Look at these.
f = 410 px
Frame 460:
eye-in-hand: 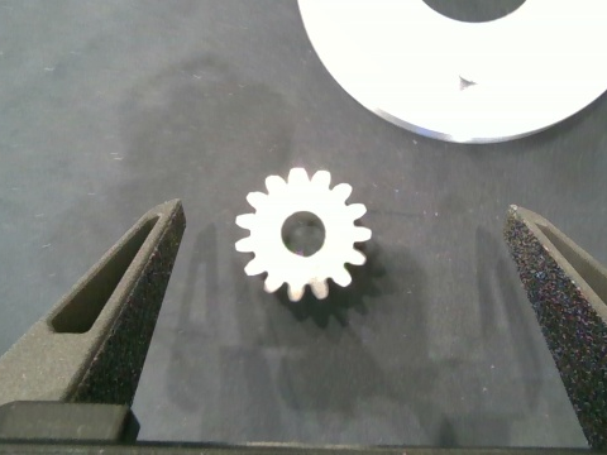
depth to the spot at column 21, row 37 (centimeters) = 16.8
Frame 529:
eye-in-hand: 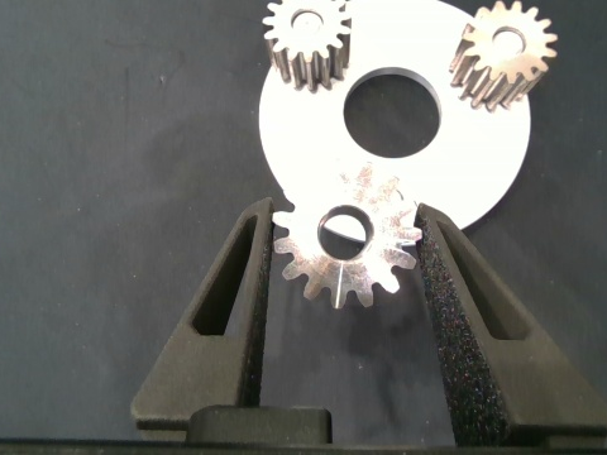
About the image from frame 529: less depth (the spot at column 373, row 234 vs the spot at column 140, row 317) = spot at column 373, row 234
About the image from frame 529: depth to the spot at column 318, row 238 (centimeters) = 11.3
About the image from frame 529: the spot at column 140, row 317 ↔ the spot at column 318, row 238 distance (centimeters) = 13.6
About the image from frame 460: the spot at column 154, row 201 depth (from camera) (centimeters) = 16.0
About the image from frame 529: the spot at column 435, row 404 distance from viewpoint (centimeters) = 19.6
